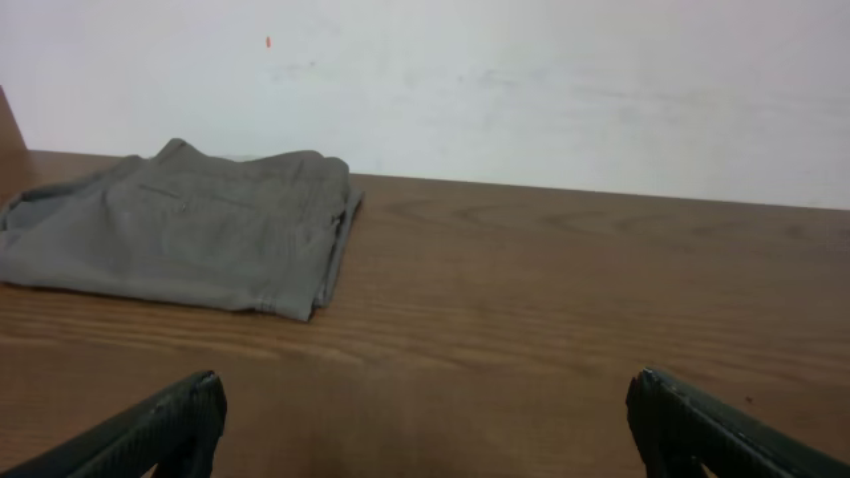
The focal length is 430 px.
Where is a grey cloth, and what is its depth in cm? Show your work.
Pixel: (190, 227)
Opposite edges: (14, 199), (346, 240)
Span in pixels = √((346 − 14)² + (240 − 199)²) = 335 px
True span ≈ 35.0 cm
Depth = focal length × true span ÷ span in pixels = 430 × 35.0 ÷ 335 = 44.9 cm
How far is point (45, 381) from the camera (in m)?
0.28
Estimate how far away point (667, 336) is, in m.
0.37
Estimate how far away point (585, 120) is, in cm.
57.0
